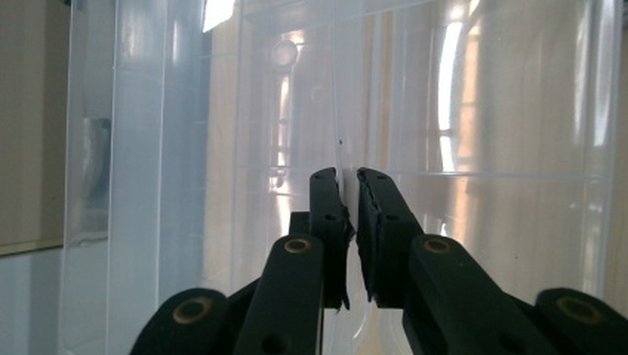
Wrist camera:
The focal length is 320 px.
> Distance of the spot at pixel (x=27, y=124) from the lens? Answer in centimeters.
It's 98.7 centimeters away.
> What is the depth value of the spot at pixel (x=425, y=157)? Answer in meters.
0.263 meters.
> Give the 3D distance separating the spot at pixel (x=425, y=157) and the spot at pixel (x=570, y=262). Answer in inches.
They're about 4.8 inches apart.
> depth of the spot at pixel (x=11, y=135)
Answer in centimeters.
It's 95.6 centimeters away.
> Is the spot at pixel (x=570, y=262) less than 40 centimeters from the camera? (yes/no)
yes
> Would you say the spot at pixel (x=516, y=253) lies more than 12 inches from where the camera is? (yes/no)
no
